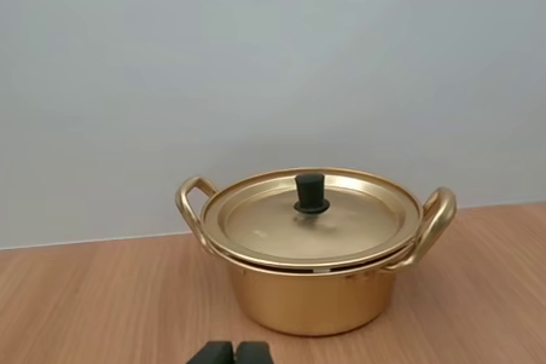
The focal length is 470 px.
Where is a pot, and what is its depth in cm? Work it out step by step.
Pixel: (312, 241)
Endpoints: (316, 168), (316, 335)
Span in pixels = 335 - 168 = 167 px
True span ≈ 12.3 cm
Distance = focal length × true span / span in pixels = 470 × 12.3 / 167 = 34.6 cm
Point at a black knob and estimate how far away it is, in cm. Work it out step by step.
Pixel: (309, 184)
Endpoints: (312, 173), (312, 213)
Span in pixels = 213 - 173 = 40 px
True span ≈ 2.9 cm
Distance = focal length × true span / span in pixels = 470 × 2.9 / 40 = 34.1 cm
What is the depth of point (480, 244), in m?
0.447
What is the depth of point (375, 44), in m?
0.427
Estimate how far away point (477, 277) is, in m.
0.399
